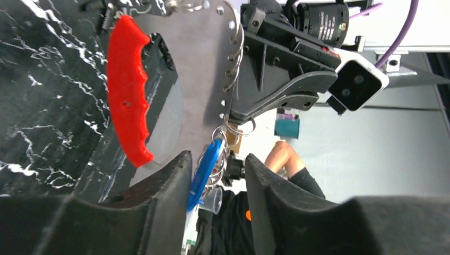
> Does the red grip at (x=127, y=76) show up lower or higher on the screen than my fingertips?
higher
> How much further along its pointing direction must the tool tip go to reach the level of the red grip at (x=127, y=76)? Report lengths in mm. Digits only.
23
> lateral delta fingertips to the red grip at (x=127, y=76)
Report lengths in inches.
left by 2.0
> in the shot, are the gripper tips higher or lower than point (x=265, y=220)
higher
